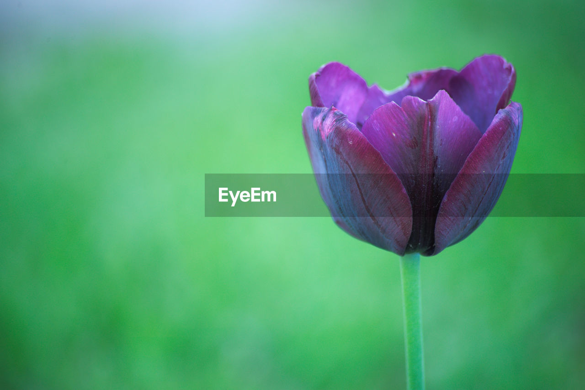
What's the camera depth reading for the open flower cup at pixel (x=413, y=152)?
It's roughly 225 mm from the lens.
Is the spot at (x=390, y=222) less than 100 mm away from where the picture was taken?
No
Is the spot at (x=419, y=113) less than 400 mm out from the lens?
Yes
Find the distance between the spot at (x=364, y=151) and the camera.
Somewhere near 222 mm.
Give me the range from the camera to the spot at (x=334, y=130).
The camera is 224 mm from the spot at (x=334, y=130).
